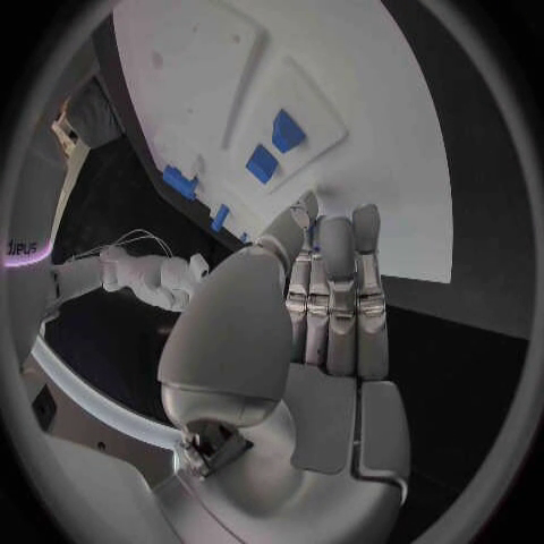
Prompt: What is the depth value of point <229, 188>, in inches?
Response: 8.0 inches from the camera.

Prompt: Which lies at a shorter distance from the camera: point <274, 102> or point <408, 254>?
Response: Looks like point <274, 102>.

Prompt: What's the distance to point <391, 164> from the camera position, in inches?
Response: I'd estimate 2.9 inches.

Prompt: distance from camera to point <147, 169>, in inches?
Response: Estimated at 13.2 inches.

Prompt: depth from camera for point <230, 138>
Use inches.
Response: Close to 4.8 inches.

